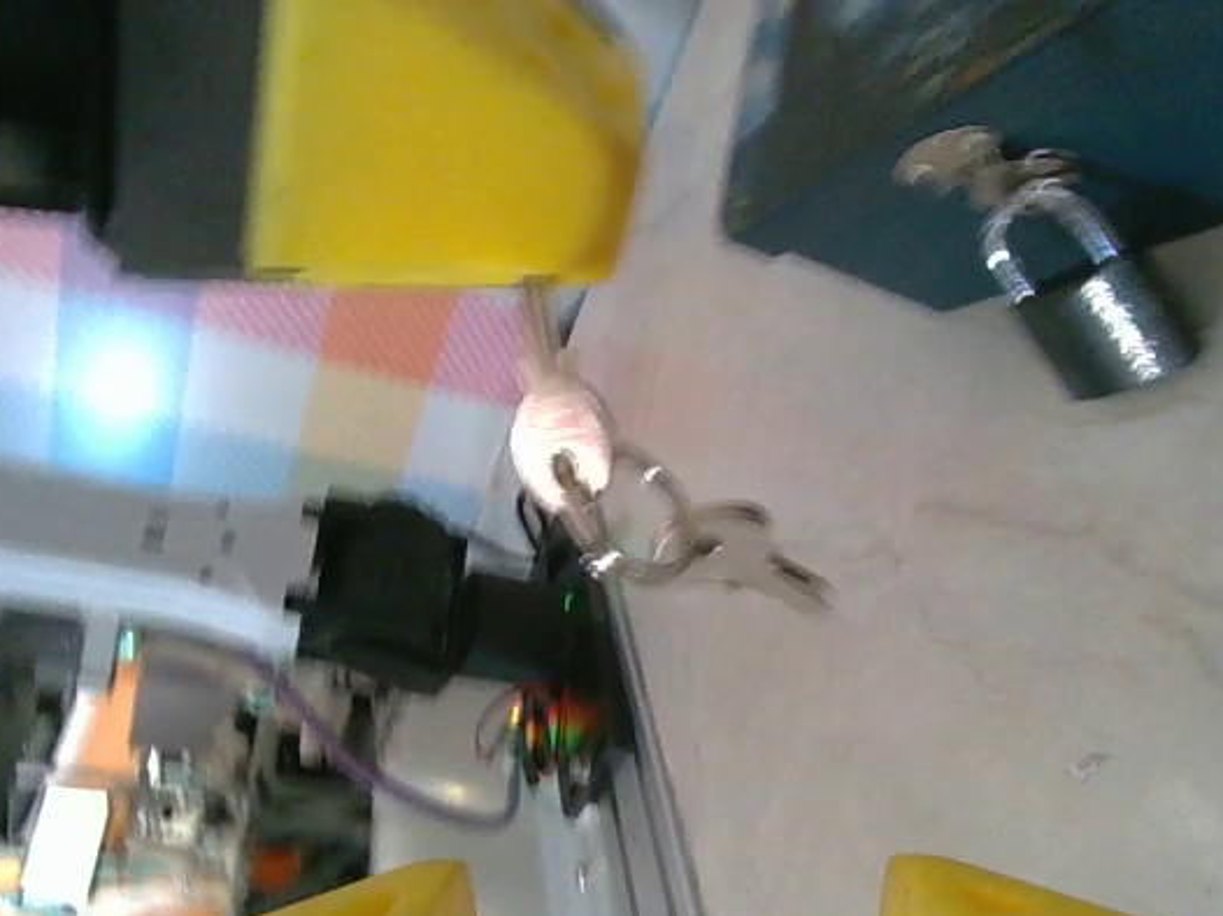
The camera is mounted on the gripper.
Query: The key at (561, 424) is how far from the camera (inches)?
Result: 4.3 inches
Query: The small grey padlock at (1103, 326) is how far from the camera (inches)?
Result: 7.6 inches
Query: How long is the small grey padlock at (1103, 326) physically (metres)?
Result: 0.049 metres
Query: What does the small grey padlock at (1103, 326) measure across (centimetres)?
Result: 2.6 centimetres
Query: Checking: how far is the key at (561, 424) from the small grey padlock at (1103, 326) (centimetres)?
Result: 13.9 centimetres
